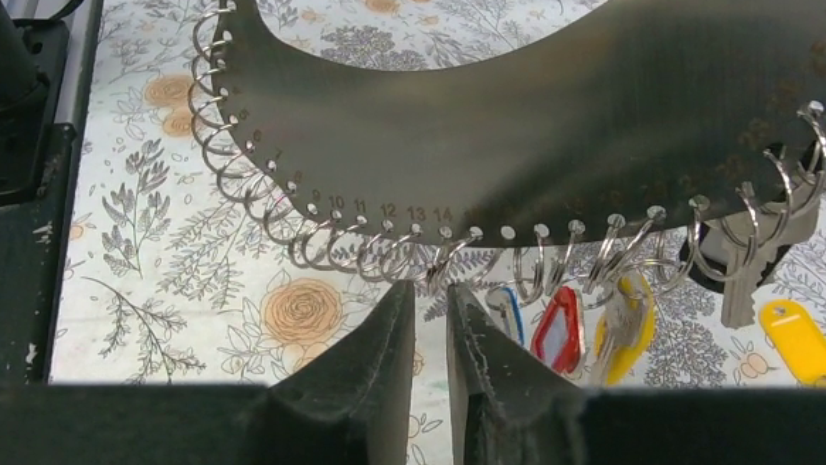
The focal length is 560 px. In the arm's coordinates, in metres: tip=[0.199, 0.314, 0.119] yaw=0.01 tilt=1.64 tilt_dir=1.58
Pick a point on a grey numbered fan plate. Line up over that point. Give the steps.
Grey numbered fan plate: at (648, 105)
Spot straight below the gripper: (412, 458)
Gap right in the image ≈ 0.044 m
Gap up in the image ≈ 0.012 m
Image right, in the arm's axes = (cos(yaw), sin(yaw)) = (cos(0.01), sin(0.01)) = (1.000, 0.010)
Image up, in the arm's axes = (-sin(yaw), cos(yaw)) = (-0.010, 1.000)
Move = gap right × image right + gap up × image up = 0.044 × (1.000, 0.010) + 0.012 × (-0.010, 1.000) = (0.044, 0.012) m
New position = tip + move = (0.199, 0.314) + (0.044, 0.012) = (0.243, 0.326) m
Length of the move = √(0.044² + 0.012²) = 0.046 m
Lined up already (within 0.02 m)? 0.046 ≥ 0.02, so no
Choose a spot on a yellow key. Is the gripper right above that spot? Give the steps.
Yellow key: at (805, 350)
Spot straight below the gripper: (412, 458)
Gap right in the image ≈ 0.192 m
Gap up in the image ≈ 0.053 m
Image right, in the arm's axes = (cos(yaw), sin(yaw)) = (cos(0.01), sin(0.01)) = (1.000, 0.010)
Image up, in the arm's axes = (-sin(yaw), cos(yaw)) = (-0.010, 1.000)
Move = gap right × image right + gap up × image up = 0.192 × (1.000, 0.010) + 0.053 × (-0.010, 1.000) = (0.191, 0.055) m
New position = tip + move = (0.199, 0.314) + (0.191, 0.055) = (0.390, 0.369) m
Length of the move = √(0.191² + 0.055²) = 0.199 m
Lined up (within 0.02 m)? 0.199 ≥ 0.02, so no
